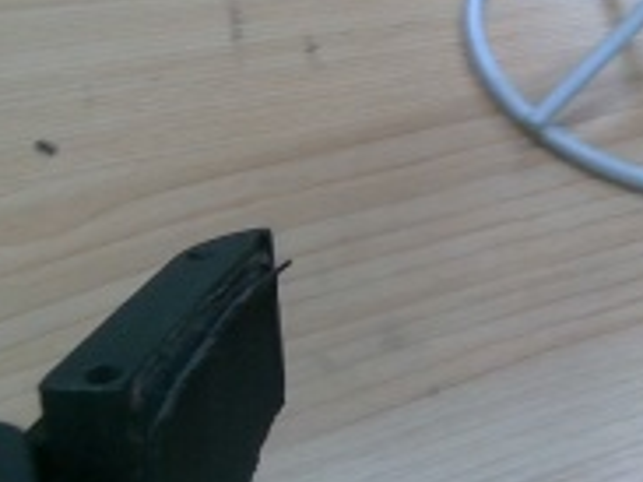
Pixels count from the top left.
I'm trying to figure out how much farther back point column 539, row 181 is than point column 592, row 385. Any idea? Measure in cm. 3.4
I'm trying to figure out how much farther back point column 440, row 174 is than point column 483, row 413. Any idea? Measure in cm. 3.9
How far off is point column 592, row 385 from point column 1, row 188? Measure in cm. 15.5
Could you check which is nearer to the camera, point column 1, row 188 or point column 54, row 350? point column 54, row 350
